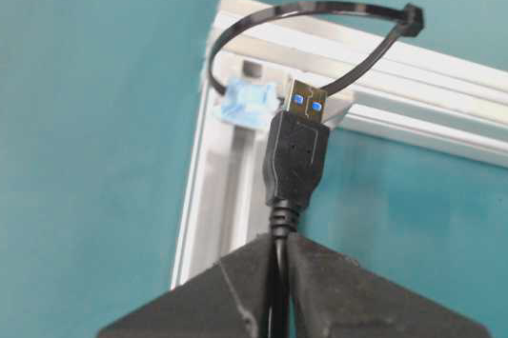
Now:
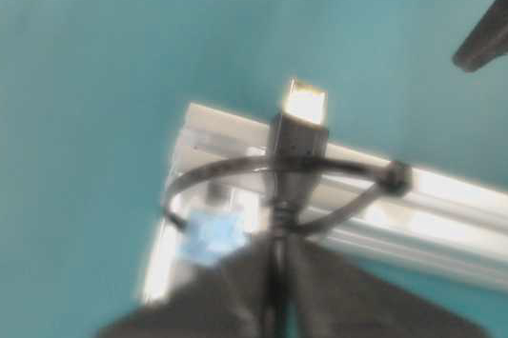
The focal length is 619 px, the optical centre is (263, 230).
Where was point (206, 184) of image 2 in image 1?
[240, 58]
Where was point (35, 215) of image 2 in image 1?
[89, 100]
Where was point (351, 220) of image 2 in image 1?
[372, 94]
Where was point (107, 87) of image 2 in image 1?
out of view
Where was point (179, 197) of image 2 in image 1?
[218, 68]
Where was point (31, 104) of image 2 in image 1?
[79, 5]
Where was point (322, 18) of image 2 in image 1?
out of view
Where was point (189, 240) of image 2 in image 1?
[228, 103]
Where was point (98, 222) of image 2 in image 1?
[144, 106]
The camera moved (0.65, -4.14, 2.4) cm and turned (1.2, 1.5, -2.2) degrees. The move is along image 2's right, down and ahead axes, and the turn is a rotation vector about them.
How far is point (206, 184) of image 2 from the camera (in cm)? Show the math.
Match in image 1: (240, 58)
Lens distortion: small
Without the rotation = (240, 58) rotated by (-1.2, -1.5, 2.2) degrees = (230, 71)
Shift in y = 71 − 184 = -113 px
Pixels from centre = 71 − 230 = -159 px
Depth = (focal length × move down − pixels from centre × move ahead) ÷ shift = (619 × (-4.14) − (-159) × 2.4) ÷ (-113) = (-2562.66 − (-381.6)) ÷ (-113) = -2181.06 ÷ (-113) = 19.3 cm
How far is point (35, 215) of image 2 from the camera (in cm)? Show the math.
Match in image 1: (89, 100)
Lens distortion: small
Without the rotation = (89, 100) rotated by (-1.2, -1.5, 2.2) degrees = (77, 106)
Shift in y = 106 − 215 = -109 px
Pixels from centre = 106 − 230 = -124 px
Depth = (focal length × move down − pixels from centre × move ahead) ÷ shift = (619 × (-4.14) − (-124) × 2.4) ÷ (-109) = (-2562.66 − (-297.6)) ÷ (-109) = -2265.06 ÷ (-109) = 20.8 cm
